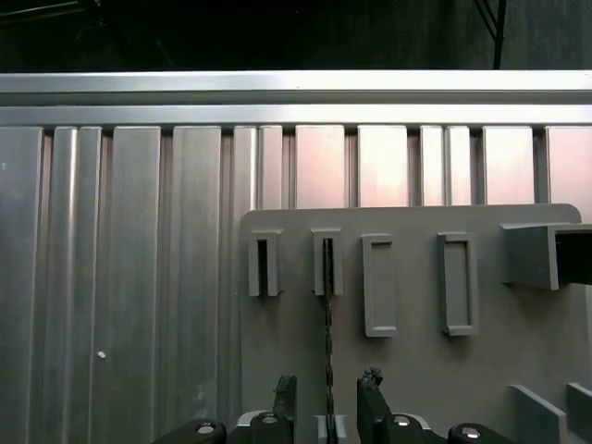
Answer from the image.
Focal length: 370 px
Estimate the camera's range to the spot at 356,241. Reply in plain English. Maybe 0.222 m.
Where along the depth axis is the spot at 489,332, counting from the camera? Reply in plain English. Its depth is about 0.218 m.
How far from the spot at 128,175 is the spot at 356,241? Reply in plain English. approx 0.151 m
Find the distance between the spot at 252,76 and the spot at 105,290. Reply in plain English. Best guess: 0.166 m.
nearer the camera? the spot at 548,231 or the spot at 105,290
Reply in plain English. the spot at 548,231
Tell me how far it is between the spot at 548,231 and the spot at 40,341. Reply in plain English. About 0.301 m.
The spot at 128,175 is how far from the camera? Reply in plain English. 0.235 m from the camera.
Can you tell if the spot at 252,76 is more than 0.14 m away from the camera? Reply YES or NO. YES
